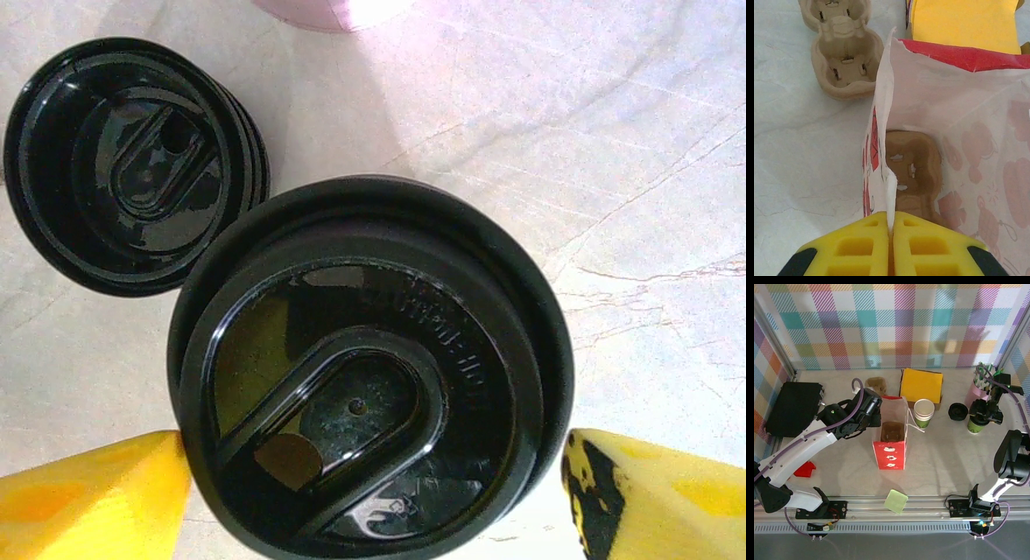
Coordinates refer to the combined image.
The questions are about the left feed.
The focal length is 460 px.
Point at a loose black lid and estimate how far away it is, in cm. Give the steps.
Location: (128, 163)
Opposite edges: (38, 250), (209, 76)
Size in the image = sqrt((209 - 38)^2 + (250 - 76)^2) = 244 px
Actual size ≈ 9.0 cm
Depth = focal length * actual size / size in the image = 460 * 9.0 / 244 = 17.0 cm
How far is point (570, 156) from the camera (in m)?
0.188
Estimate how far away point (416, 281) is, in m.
0.084
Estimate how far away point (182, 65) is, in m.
0.154
